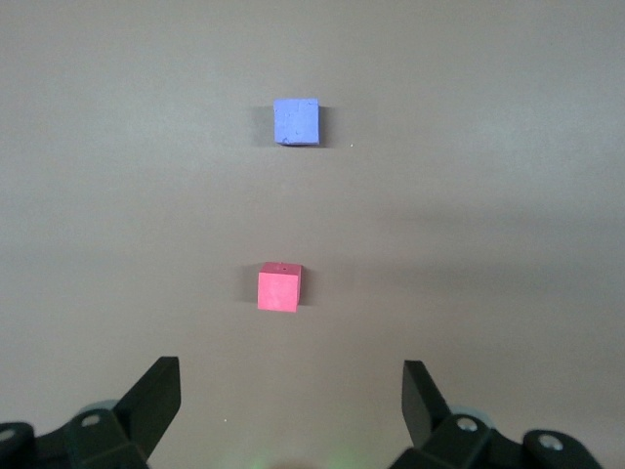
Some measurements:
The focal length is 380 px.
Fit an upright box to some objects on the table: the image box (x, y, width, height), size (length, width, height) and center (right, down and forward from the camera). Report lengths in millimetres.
1. pink cube: [258, 262, 44, 51]; [70, 61, 55]; [-49, 78, 598] mm

